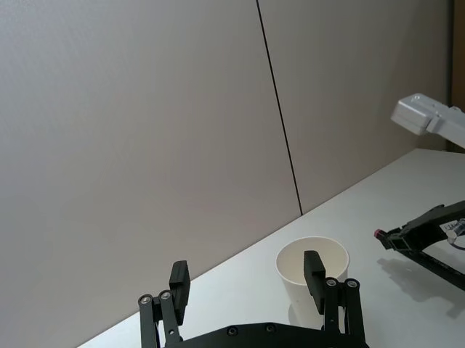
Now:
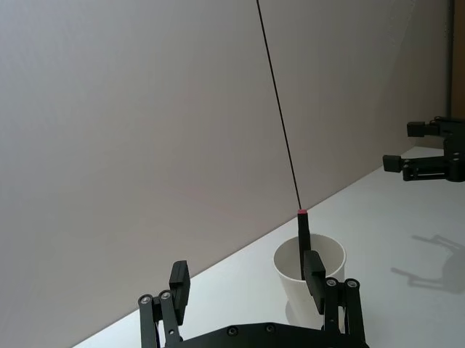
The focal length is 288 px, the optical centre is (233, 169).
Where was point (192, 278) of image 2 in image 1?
[192, 280]
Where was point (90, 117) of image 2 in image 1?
[90, 119]
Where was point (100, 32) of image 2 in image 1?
[101, 33]
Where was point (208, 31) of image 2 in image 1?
[209, 32]
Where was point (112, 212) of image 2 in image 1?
[112, 214]
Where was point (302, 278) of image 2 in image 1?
[305, 280]
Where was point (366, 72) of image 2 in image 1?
[367, 74]
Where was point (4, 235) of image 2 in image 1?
[3, 238]
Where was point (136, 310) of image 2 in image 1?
[136, 312]
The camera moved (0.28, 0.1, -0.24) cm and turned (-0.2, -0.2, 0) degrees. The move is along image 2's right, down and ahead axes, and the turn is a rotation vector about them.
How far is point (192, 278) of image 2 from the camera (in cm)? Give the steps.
Same point in image 1: (192, 280)
Lens distortion: small
With the camera's turn undone = (192, 280) rotated by (0.2, 0.2, 0) degrees = (193, 279)
Disparity in x = 193 - 192 = 1 px, too small to triangulate
Depth by eye: about 49.1 cm
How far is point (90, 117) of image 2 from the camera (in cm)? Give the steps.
Same point in image 1: (90, 119)
Lens distortion: small
With the camera's turn undone = (90, 119) rotated by (0.2, 0.2, 0) degrees = (91, 118)
Disparity in x = 91 - 90 = 1 px, too small to triangulate
Depth by eye: about 37.3 cm
